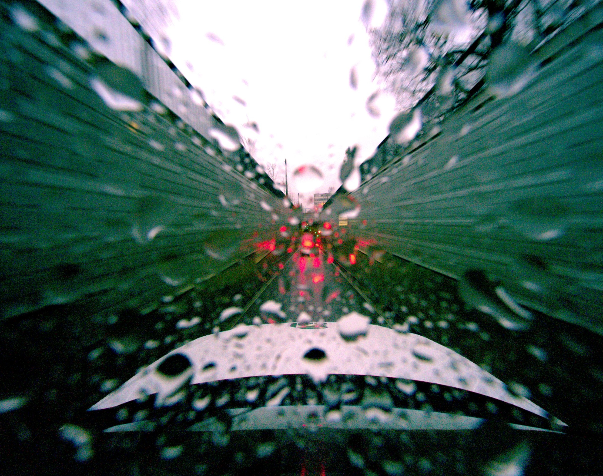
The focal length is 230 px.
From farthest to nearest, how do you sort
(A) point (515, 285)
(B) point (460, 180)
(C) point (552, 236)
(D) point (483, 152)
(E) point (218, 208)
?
(E) point (218, 208) > (B) point (460, 180) > (D) point (483, 152) > (A) point (515, 285) > (C) point (552, 236)

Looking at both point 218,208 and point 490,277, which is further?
point 218,208

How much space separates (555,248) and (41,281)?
4.87m

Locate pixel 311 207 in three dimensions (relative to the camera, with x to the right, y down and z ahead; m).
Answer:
(0.38, -1.92, 15.24)

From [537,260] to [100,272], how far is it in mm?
4845

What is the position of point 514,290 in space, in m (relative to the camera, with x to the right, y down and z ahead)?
(2.77, 0.70, 3.00)

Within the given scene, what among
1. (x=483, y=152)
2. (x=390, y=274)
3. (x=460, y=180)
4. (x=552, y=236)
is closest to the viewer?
(x=552, y=236)

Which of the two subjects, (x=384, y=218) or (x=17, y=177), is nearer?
(x=17, y=177)

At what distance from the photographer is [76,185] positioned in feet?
6.90

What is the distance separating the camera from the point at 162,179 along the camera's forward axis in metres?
3.31

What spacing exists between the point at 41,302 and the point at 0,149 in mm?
1124

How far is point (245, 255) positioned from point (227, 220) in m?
1.95

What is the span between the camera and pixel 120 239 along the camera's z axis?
2.56m

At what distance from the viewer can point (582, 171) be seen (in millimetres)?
2202

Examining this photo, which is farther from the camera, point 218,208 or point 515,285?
point 218,208

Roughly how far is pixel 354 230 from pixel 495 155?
11884 mm

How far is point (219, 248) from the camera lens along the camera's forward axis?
5.34 meters

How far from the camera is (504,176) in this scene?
309cm

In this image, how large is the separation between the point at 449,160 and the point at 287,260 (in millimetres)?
12254

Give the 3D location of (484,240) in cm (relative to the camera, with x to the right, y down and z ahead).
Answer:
(275, 5, 347)

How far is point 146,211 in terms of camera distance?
2986 millimetres

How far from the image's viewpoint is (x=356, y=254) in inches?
497

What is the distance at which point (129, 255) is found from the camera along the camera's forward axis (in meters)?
2.67
